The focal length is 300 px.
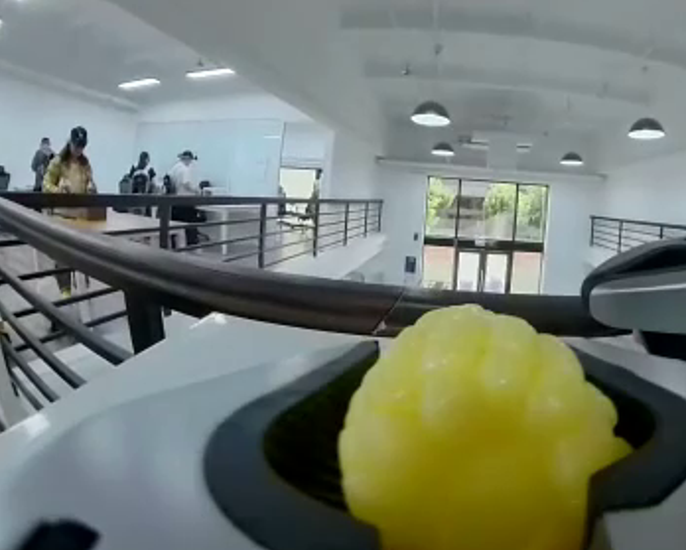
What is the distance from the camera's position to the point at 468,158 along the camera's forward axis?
20.643 ft

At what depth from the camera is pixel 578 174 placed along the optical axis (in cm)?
535.0

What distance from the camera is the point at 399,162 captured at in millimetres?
6654

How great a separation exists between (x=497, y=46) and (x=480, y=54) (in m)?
0.337

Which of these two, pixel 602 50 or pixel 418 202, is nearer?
pixel 602 50

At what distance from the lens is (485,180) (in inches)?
248.06

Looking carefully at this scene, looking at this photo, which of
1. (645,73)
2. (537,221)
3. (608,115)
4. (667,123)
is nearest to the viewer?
(645,73)

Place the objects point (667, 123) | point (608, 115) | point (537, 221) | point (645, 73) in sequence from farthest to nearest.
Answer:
point (537, 221), point (608, 115), point (667, 123), point (645, 73)

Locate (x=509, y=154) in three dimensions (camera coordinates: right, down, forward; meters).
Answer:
(3.336, -2.426, 5.091)

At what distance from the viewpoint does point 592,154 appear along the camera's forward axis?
505.0 cm

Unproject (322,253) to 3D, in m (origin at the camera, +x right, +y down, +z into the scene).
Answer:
(-0.323, -0.328, 4.803)

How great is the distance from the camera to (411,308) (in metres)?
0.386

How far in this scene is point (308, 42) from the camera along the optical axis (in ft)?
9.756

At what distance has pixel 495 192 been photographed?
632.2 centimetres

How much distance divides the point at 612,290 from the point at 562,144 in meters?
7.571

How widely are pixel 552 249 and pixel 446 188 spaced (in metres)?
3.186

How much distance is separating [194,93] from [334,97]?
3.185m

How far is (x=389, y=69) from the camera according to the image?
4287mm

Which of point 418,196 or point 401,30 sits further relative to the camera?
point 418,196

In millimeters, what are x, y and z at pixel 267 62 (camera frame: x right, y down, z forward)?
(-871, -1942, 2512)

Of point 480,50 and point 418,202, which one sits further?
point 418,202

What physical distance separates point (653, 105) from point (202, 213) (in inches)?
333.17

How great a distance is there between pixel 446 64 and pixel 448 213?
376.6cm
